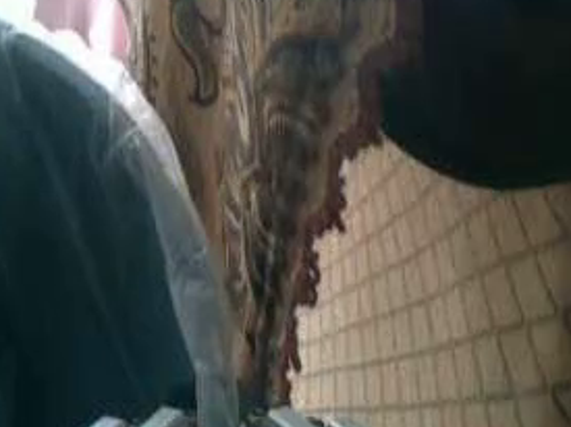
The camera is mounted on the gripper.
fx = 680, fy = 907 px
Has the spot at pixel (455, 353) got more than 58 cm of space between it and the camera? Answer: No.
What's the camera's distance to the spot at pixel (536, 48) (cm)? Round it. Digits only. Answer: 29
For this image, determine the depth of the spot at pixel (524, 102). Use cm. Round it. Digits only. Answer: 30
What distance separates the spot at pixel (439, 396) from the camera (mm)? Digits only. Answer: 450
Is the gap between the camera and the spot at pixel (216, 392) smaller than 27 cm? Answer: Yes.
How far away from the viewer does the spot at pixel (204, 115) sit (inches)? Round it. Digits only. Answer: 13
